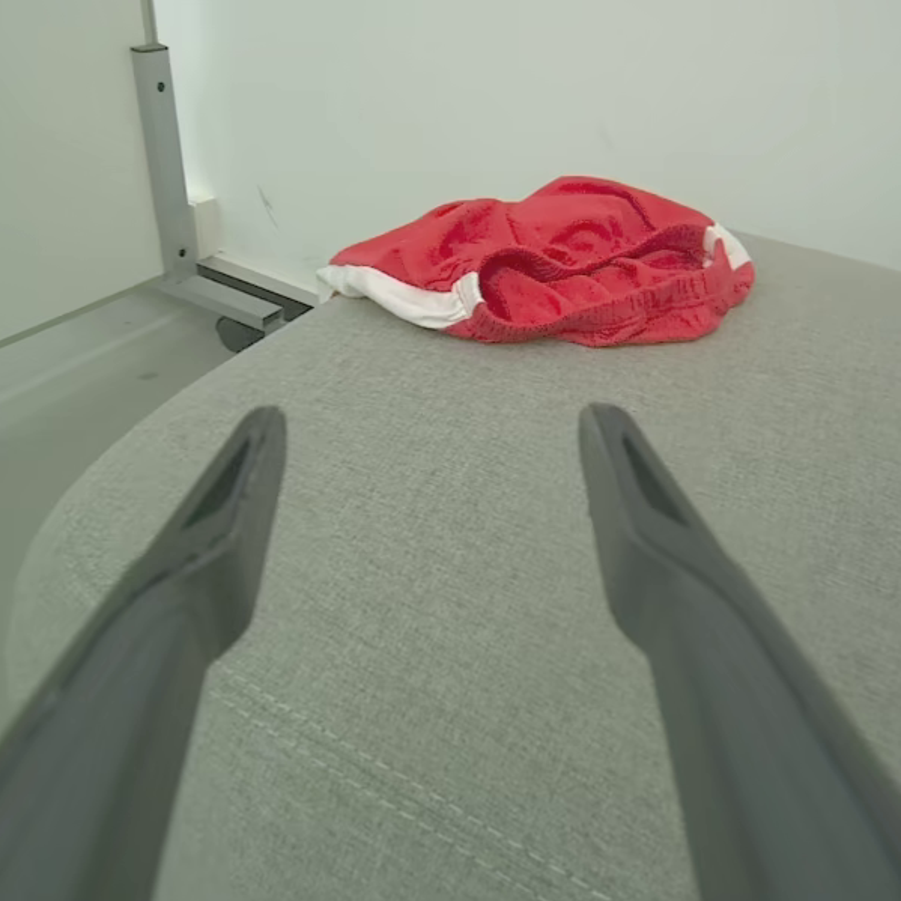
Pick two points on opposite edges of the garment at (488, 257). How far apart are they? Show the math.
True size ≈ 25.0 cm
Edge pixels: (338, 251), (753, 268)
Apparent size = sqrt((753 - 338)^2 + (268 - 251)^2) = 415 px
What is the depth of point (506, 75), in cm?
75.5
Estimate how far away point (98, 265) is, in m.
0.923
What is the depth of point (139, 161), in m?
0.928
